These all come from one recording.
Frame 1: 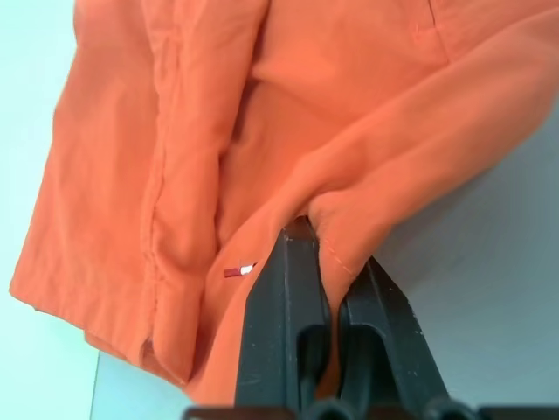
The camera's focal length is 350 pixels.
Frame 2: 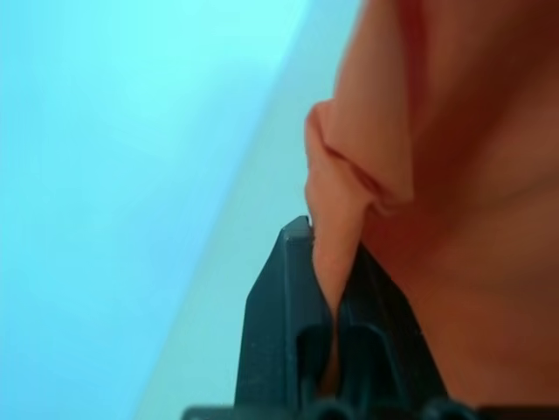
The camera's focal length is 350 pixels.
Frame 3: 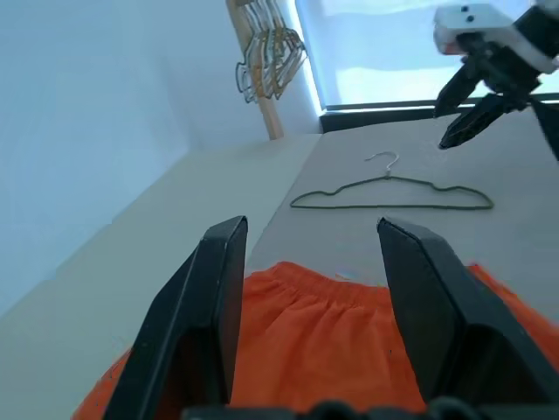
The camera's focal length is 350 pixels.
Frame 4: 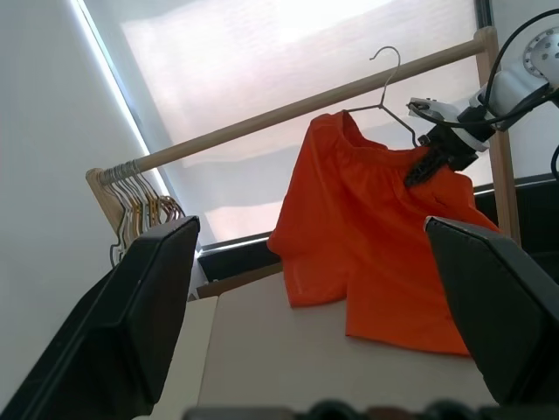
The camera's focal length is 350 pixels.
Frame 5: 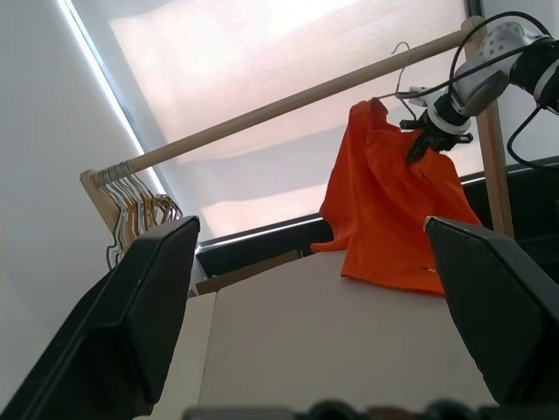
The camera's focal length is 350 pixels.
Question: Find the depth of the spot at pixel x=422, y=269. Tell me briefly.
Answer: 54.1cm or so.

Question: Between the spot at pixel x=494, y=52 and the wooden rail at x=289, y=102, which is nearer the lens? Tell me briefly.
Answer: That would be the spot at pixel x=494, y=52.

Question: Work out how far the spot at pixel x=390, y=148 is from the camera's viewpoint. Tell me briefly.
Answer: Looks like 58.5cm.

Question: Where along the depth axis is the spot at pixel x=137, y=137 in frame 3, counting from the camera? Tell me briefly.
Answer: Approximately 76.3cm.

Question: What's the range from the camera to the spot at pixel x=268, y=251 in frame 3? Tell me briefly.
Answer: 47.4cm or so.

